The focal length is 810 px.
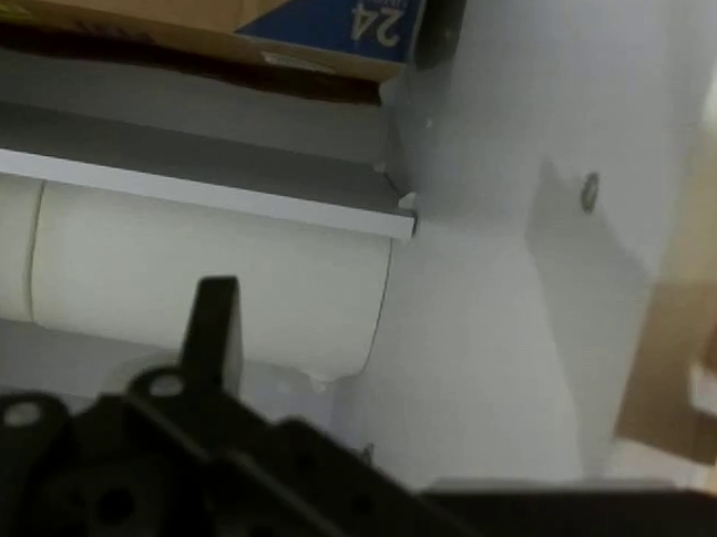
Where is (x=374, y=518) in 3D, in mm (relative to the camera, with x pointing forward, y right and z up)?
(84, 1, -25)

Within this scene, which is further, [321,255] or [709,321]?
[321,255]

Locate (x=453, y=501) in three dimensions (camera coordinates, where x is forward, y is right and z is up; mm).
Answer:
(97, 11, -27)

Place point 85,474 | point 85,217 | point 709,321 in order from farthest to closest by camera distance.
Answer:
point 85,217 → point 709,321 → point 85,474

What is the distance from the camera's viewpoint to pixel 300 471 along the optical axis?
0.09 m

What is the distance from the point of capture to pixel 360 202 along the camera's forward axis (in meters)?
0.60

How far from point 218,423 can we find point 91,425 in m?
0.02

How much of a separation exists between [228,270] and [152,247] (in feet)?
0.21

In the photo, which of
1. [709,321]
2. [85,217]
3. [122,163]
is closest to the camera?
[709,321]

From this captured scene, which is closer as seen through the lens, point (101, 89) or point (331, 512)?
point (331, 512)

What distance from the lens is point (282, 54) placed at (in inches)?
20.75

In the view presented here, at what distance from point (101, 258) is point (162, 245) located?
50 millimetres

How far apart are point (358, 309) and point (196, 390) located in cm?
54.6

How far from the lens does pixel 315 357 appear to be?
685mm

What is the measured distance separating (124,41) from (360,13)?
0.637 ft

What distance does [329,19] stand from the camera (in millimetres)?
489

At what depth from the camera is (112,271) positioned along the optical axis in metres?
0.64

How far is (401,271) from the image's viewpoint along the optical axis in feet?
1.95

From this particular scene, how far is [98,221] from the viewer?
0.63 m

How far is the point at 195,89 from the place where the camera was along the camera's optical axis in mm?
691

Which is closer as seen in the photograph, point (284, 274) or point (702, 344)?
point (702, 344)

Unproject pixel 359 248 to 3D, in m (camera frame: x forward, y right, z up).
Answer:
(0.647, 0.000, 0.016)

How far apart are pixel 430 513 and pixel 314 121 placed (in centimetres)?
65.0
